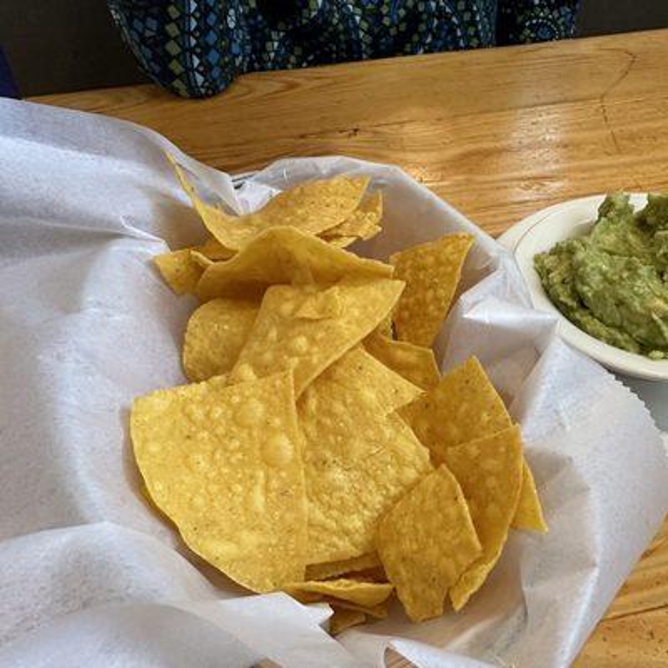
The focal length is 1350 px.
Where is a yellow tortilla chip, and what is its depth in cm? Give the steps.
Location: (229, 475)
Endpoints: (182, 386), (284, 583)
Size in the image = √((284 - 182)² + (583 - 386)²) = 222 px
True size ≈ 7.4 cm
Depth = focal length × true size / size in the image = 1350 × 7.4 / 222 = 45.0 cm
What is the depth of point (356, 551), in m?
0.452
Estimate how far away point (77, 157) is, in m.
0.519
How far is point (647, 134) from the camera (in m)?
0.704
